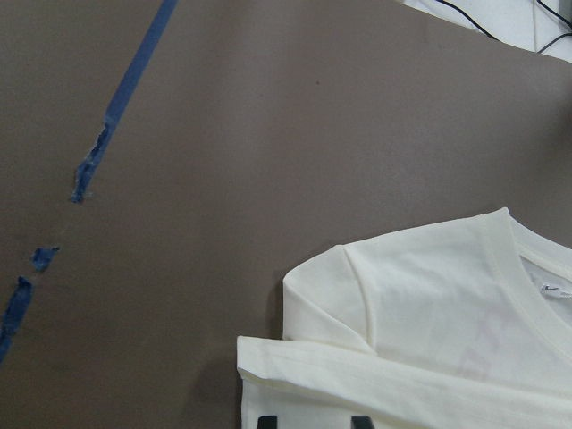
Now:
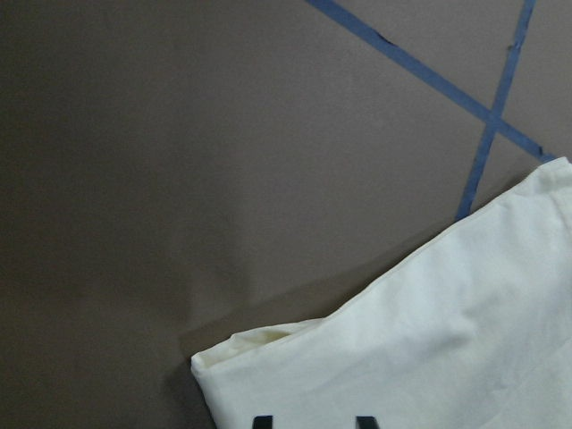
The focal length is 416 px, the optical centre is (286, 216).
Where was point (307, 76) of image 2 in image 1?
out of view
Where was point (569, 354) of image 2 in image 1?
out of view
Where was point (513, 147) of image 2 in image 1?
out of view
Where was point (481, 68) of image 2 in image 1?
out of view
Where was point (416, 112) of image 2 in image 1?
out of view
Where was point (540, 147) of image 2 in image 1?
out of view
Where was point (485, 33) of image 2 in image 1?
out of view
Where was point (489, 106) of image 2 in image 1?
out of view
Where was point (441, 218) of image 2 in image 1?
out of view
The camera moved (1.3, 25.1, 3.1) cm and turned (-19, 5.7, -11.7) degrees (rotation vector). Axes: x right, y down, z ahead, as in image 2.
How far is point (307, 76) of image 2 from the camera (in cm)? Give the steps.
In image 1: out of view, so can't triangulate
Depth by eye ≈ 22.7 cm
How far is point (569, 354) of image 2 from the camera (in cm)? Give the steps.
In image 1: out of view, so can't triangulate
Depth by eye ≈ 29.9 cm
